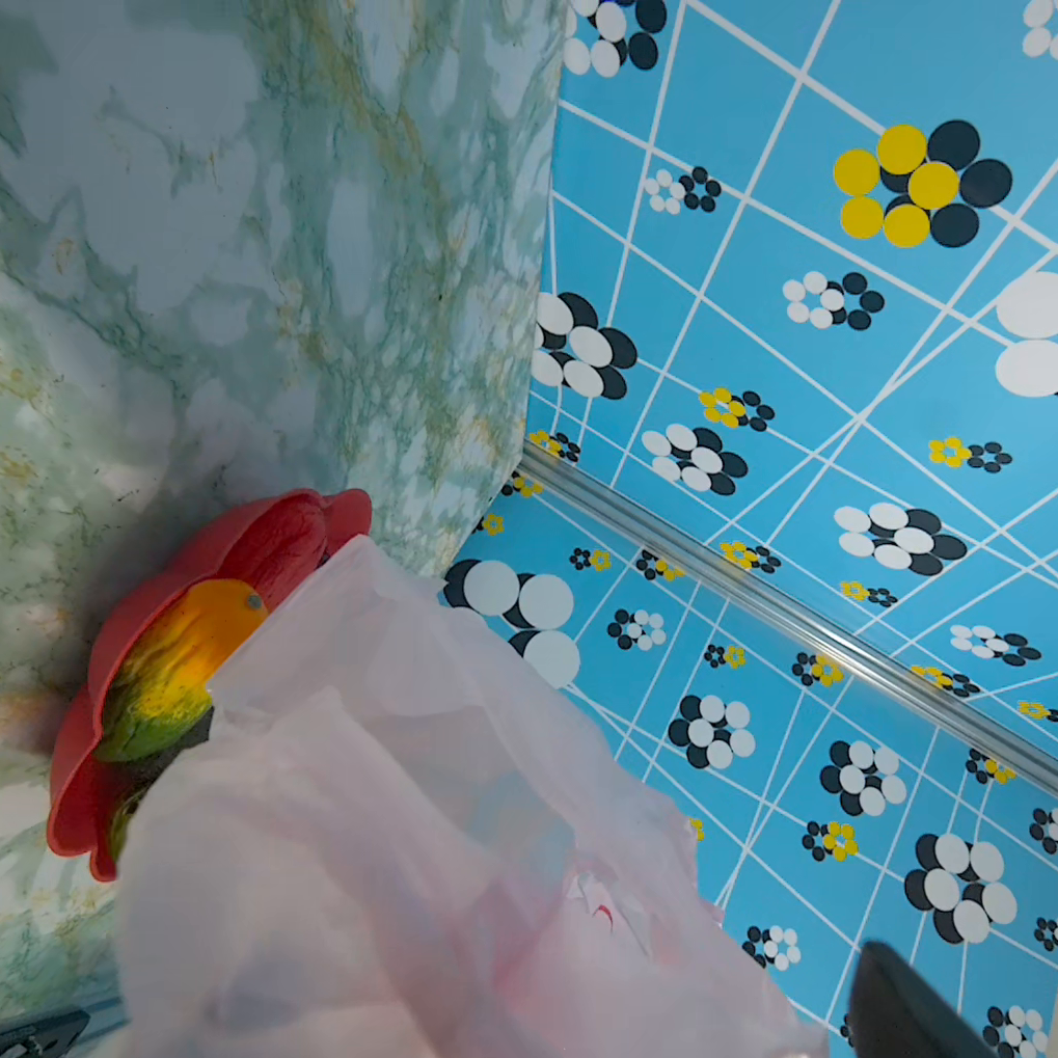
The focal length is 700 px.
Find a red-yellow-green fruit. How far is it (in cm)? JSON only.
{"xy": [159, 698], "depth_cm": 32.9}
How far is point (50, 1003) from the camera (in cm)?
54.1
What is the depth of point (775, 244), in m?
0.603
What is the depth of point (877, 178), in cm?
52.0
